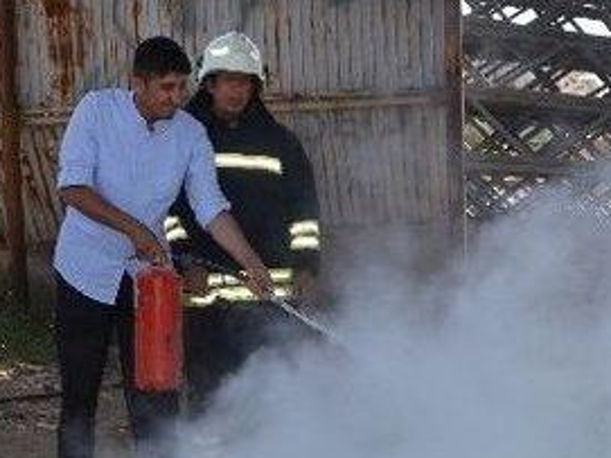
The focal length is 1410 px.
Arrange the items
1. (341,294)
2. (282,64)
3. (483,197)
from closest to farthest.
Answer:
(341,294) → (282,64) → (483,197)

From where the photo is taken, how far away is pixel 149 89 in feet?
16.5

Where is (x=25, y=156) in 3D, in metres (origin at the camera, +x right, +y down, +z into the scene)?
(-1.93, -0.49, 9.89)

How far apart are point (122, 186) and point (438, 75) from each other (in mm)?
4121

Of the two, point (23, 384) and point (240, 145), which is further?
point (23, 384)

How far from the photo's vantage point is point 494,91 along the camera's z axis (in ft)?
41.8

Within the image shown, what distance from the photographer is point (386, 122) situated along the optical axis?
907 cm

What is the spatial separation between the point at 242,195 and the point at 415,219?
3.64 m

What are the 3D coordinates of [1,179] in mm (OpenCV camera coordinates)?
(-2143, -345, 10067)

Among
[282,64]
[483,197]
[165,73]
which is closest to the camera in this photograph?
[165,73]

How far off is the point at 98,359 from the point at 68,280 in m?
0.31

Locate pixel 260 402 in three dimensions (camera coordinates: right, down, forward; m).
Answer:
(-0.16, 0.63, 5.06)

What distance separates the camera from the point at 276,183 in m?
5.56

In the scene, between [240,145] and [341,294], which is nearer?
[240,145]

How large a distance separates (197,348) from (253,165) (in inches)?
29.5

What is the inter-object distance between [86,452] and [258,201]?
116 cm

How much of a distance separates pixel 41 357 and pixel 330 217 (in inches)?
84.8

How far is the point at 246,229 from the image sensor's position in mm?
5516

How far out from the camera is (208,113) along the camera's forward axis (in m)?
5.48

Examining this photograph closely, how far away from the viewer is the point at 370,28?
9.07m

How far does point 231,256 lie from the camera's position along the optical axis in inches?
205

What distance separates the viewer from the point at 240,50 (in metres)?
5.36

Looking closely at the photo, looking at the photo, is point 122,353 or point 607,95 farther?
point 607,95
